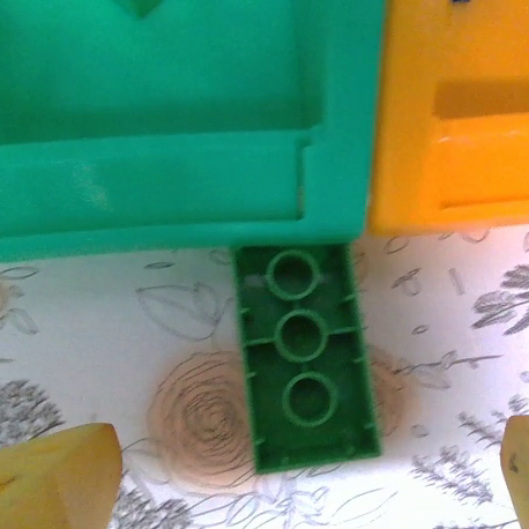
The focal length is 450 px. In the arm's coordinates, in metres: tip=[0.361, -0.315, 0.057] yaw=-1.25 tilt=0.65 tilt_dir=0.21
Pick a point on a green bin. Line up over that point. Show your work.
Green bin: at (125, 196)
Going straight down, the gripper lands at: (302, 428)
Error right in the picture: about -0.041 m
Error up in the picture: about 0.054 m
Picture right, in the arm's axes = (cos(yaw), sin(yaw)) = (cos(-1.25), sin(-1.25)) = (0.315, -0.949)
Picture up, in the arm's axes = (-sin(yaw), cos(yaw)) = (0.949, 0.315)
Move = error right * picture right + error up * picture up = -0.041 * (0.315, -0.949) + 0.054 * (0.949, 0.315) = (0.038, 0.056) m
Target = tip + move = (0.361, -0.315) + (0.038, 0.056) = (0.399, -0.259) m
Distance to move = sqrt(0.038^2 + 0.056^2) = 0.068 m
Lined up before moving (within 0.02 m)? 0.068 >= 0.02, so no
